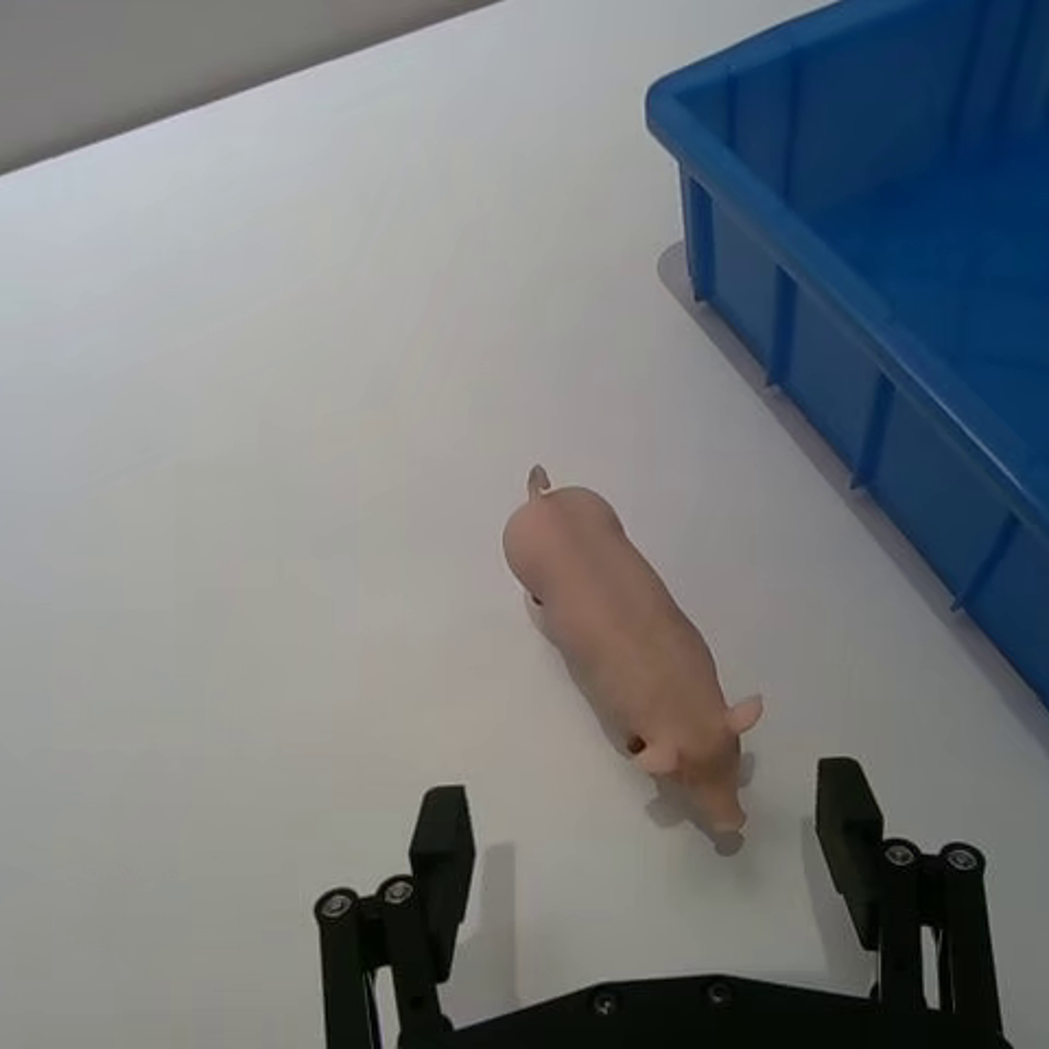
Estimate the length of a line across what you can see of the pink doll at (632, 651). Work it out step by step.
Real size ≈ 8.5 cm
Opposite edges: (520, 505), (740, 790)
Apparent size = √((740 - 520)² + (790 - 505)²) = 360 px
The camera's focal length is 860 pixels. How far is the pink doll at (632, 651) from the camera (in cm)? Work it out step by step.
Distance from the camera = focal length × real size / apparent size = 860 × 8.5 / 360 = 20.3 cm
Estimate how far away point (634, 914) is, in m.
0.197
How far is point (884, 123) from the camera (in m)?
0.298
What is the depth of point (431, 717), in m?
0.229
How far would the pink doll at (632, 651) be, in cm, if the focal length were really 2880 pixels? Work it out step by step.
Distance from the camera = focal length × real size / apparent size = 2880 × 8.5 / 360 = 68.0 cm
